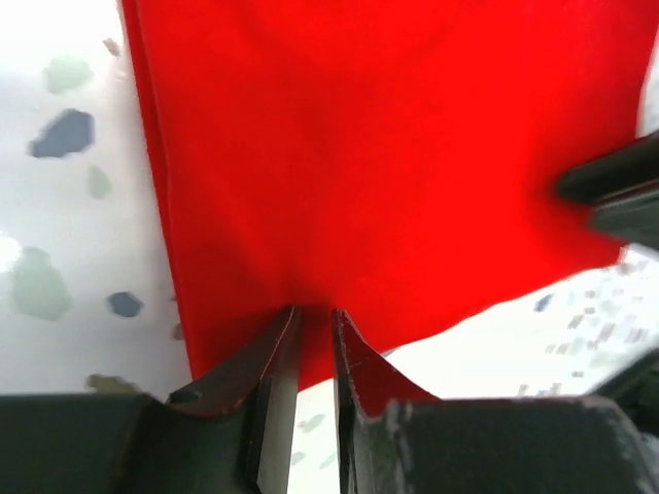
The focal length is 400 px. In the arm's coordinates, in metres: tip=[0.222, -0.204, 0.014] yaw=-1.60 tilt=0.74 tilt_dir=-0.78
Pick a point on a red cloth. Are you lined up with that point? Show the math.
Red cloth: pixel (360, 154)
Where the gripper would land if lowered vertically: (308, 311)
Offset right in the image ~ 0.021 m
Offset up in the image ~ 0.058 m
Image right, in the arm's axes = (cos(yaw), sin(yaw)) = (cos(-1.60), sin(-1.60)) = (-0.029, -1.000)
Image up, in the arm's axes = (-sin(yaw), cos(yaw)) = (1.000, -0.029)
Move = offset right * image right + offset up * image up = 0.021 * (-0.029, -1.000) + 0.058 * (1.000, -0.029) = (0.057, -0.023) m
Goal = tip + move = (0.222, -0.204) + (0.057, -0.023) = (0.279, -0.227) m
Length of the move = sqrt(0.057**2 + (-0.023)**2) = 0.061 m
Lined up (within 0.02 m)? 0.061 >= 0.02, so no
